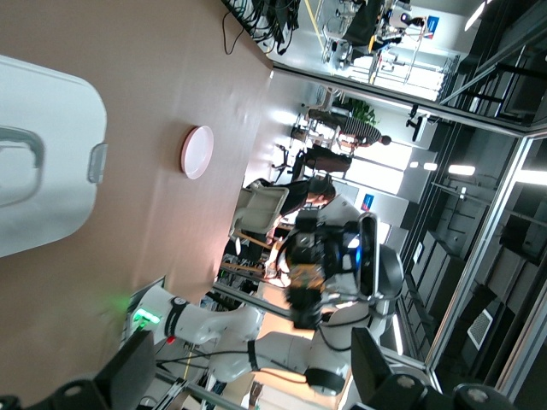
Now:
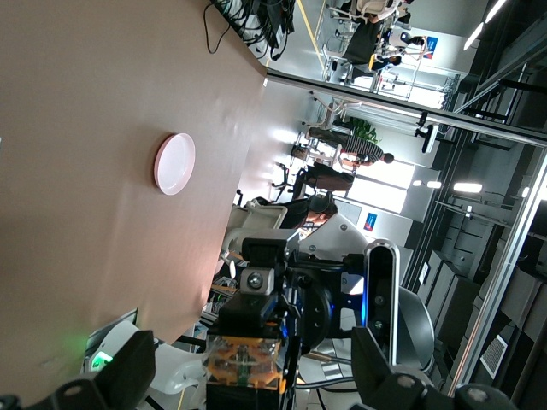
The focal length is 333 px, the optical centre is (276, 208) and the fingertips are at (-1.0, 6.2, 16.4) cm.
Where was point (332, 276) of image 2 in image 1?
[338, 235]
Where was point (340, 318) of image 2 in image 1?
[342, 261]
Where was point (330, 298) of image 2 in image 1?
[337, 249]
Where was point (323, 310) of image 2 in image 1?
[333, 256]
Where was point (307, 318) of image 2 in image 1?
[325, 261]
